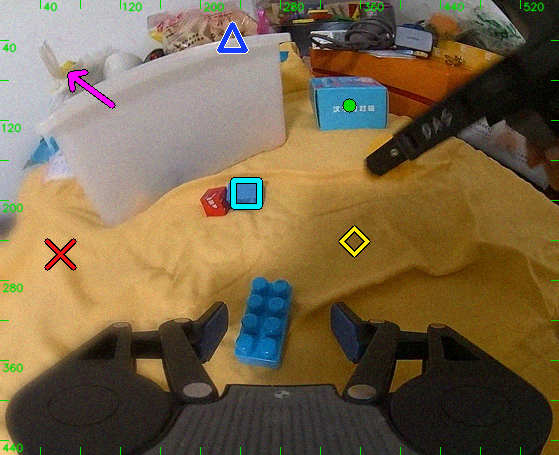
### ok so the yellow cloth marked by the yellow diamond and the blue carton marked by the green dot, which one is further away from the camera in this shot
The blue carton

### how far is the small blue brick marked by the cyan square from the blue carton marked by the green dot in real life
196 millimetres

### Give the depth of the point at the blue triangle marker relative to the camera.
480 millimetres

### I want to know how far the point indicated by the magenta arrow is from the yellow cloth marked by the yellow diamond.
596 millimetres

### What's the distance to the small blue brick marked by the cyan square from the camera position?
236 millimetres

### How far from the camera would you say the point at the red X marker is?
213 millimetres

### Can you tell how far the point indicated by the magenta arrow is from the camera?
371 millimetres

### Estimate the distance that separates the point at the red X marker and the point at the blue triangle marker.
516 millimetres

